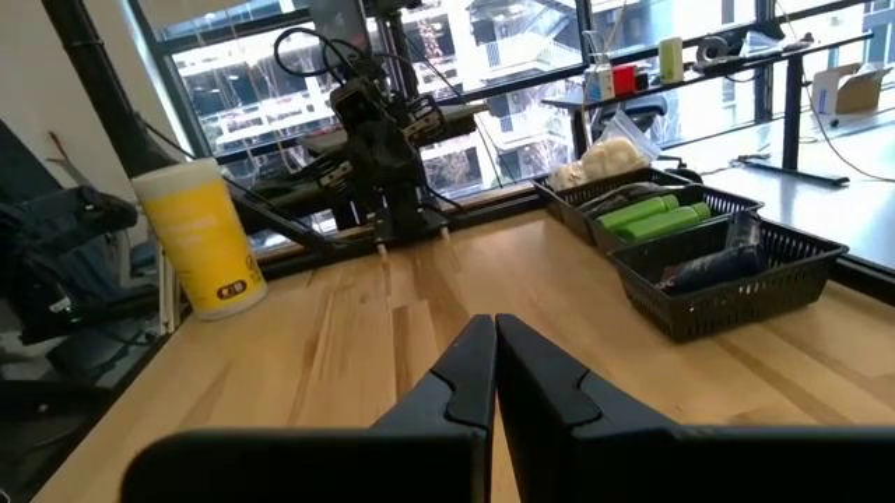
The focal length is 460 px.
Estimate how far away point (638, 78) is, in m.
2.314
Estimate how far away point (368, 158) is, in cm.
55.6
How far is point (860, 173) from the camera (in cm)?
262.6
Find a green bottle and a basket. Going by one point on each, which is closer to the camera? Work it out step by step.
Green bottle: at (657, 204), depth ≈ 52.6 cm
Basket: at (691, 315), depth ≈ 36.1 cm
Depths: 36.1 < 52.6
Closer: basket
